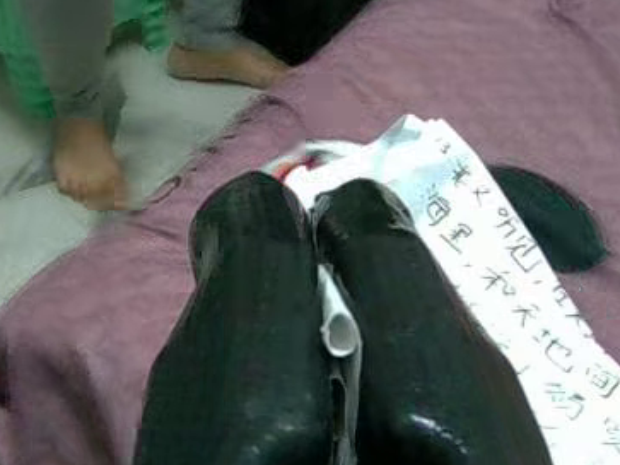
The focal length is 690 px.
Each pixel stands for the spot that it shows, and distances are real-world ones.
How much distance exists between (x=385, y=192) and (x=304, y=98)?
1.527 ft

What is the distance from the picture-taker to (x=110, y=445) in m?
0.35

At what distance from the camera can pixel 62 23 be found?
0.81 metres

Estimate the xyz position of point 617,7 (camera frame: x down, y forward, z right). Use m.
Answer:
(-0.227, 0.710, 0.308)

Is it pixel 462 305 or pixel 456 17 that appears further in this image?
pixel 456 17

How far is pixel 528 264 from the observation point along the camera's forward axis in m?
0.12

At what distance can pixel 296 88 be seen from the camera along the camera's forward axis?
558 mm

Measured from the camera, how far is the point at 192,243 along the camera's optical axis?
0.293ft

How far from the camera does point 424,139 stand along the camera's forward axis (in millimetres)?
111

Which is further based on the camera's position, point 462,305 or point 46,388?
point 46,388

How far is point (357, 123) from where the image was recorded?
0.53 m

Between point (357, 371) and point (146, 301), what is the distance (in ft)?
1.08

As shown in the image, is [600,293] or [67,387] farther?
[600,293]

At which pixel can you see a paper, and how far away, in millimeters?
[523,337], 114 millimeters

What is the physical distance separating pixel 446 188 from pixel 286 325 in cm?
5.6

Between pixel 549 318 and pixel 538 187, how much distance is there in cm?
41.9

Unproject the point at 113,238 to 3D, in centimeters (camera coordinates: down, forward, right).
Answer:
(0.4, 43.4, -12.5)

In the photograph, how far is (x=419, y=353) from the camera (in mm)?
64
